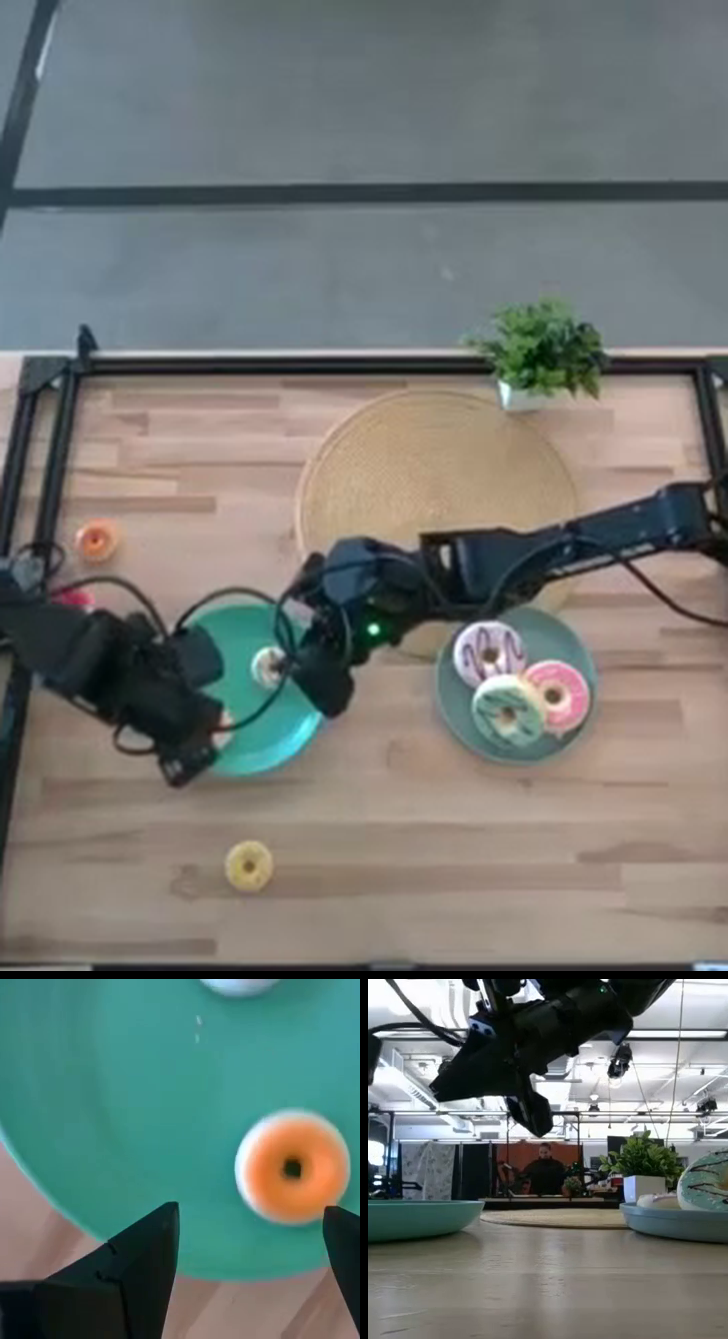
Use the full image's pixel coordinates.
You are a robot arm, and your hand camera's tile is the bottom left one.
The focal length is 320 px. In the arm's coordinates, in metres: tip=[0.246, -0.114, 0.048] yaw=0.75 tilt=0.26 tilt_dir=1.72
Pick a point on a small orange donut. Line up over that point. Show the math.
Small orange donut: at (292, 1167)
Going straight down, the gripper lands at: (241, 1197)
Gap right in the image ≈ 0.023 m
Gap up in the image ≈ 0.011 m
Image right, in the arm's axes = (cos(yaw), sin(yaw)) = (cos(0.75), sin(0.75)) = (0.732, 0.682)
Image up, in the arm's axes = (-sin(yaw), cos(yaw)) = (-0.682, 0.732)
Move = gap right × image right + gap up × image up = 0.023 × (0.732, 0.682) + 0.011 × (-0.682, 0.732) = (0.009, 0.024) m
New position = tip + move = (0.246, -0.114) + (0.009, 0.024) = (0.255, -0.090) m
Distance to move = √(0.009² + 0.024²) = 0.026 m
Lined up to begin with (within 0.02 m)? 0.026 ≥ 0.02, so no
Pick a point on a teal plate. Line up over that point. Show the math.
Teal plate: at (55, 1099)
Going straight down, the gripper lands at: (241, 1197)
Gap right in the image ≈ -0.074 m
Gap up in the image ≈ 0.041 m
Image right, in the arm's axes = (cos(yaw), sin(yaw)) = (cos(0.75), sin(0.75)) = (0.732, 0.682)
Image up, in the arm's axes = (-sin(yaw), cos(yaw)) = (-0.682, 0.732)
Move = gap right × image right + gap up × image up = -0.074 × (0.732, 0.682) + 0.041 × (-0.682, 0.732) = (-0.082, -0.020) m
New position = tip + move = (0.246, -0.114) + (-0.082, -0.020) = (0.164, -0.134) m
Distance to move = √((-0.082)² + (-0.020)²) = 0.084 m
Lined up to begin with (within 0.02 m)? 0.084 ≥ 0.02, so no
